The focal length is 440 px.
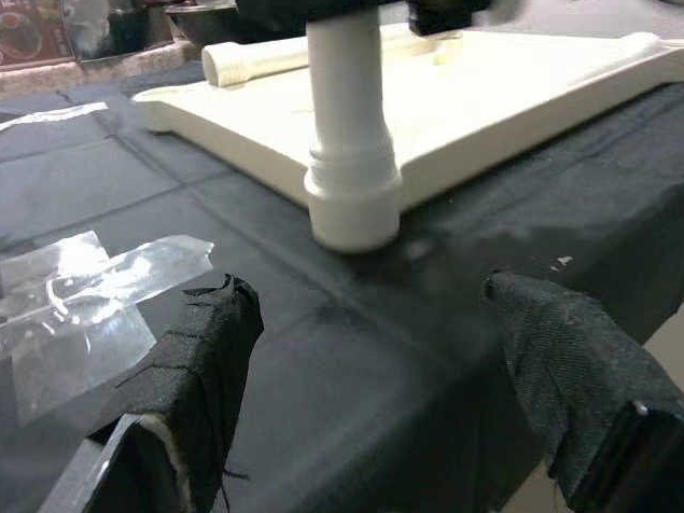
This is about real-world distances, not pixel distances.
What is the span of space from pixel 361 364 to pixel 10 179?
0.40m

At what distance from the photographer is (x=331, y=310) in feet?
0.66

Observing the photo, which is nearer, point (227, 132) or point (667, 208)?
point (667, 208)

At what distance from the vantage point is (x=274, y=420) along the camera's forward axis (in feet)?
0.51

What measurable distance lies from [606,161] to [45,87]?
1162mm

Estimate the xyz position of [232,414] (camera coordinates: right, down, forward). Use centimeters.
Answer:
(-2.1, 3.1, 8.4)

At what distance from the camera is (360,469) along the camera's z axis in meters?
0.14

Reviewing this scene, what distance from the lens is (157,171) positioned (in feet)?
1.24

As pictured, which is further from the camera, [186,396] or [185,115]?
[185,115]

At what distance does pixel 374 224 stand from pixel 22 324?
0.18 m

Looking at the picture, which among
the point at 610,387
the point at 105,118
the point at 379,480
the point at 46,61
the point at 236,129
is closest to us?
the point at 610,387

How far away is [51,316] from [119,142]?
0.30 metres

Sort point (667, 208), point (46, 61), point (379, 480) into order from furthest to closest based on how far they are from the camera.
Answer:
point (46, 61) > point (667, 208) > point (379, 480)

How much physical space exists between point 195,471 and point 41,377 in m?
0.16

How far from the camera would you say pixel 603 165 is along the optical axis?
0.30 m

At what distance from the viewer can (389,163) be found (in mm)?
209

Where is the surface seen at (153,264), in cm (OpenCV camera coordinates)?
(-10.7, 0.5, 24.9)

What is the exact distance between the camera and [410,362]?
0.17 meters

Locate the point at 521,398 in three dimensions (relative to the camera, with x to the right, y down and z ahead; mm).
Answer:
(37, 29, 88)

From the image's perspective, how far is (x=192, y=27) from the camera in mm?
949

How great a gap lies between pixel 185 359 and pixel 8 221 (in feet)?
1.10

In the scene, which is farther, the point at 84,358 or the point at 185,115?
the point at 185,115

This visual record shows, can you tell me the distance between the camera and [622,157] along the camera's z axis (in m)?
0.31
